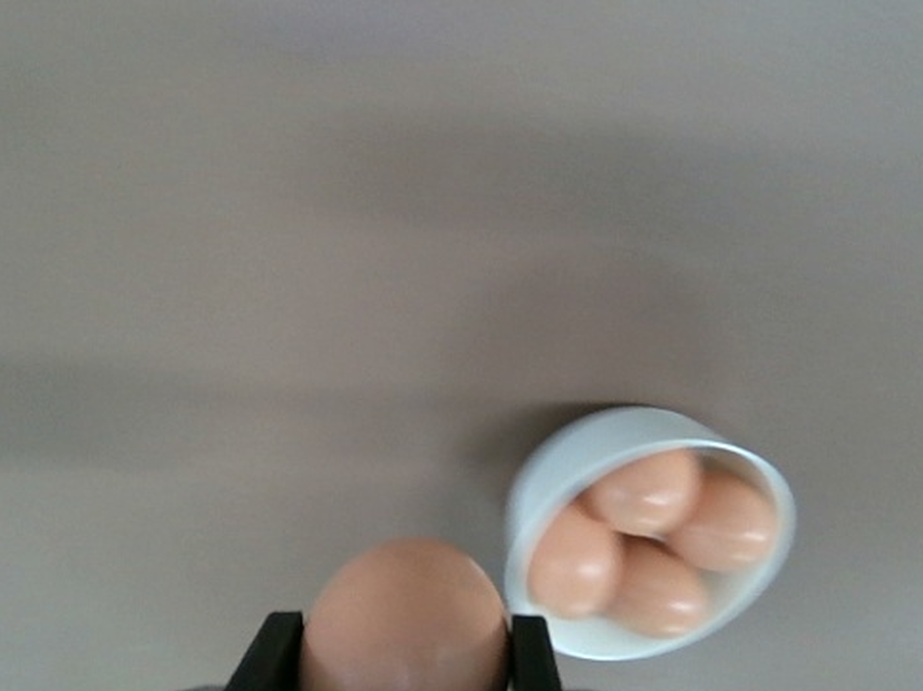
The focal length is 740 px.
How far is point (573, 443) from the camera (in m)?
0.30
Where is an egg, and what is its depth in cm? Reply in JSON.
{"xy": [405, 646], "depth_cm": 13.1}
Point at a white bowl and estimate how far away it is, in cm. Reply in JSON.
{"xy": [596, 445], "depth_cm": 29.2}
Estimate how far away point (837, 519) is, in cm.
37.8
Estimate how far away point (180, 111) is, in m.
0.23
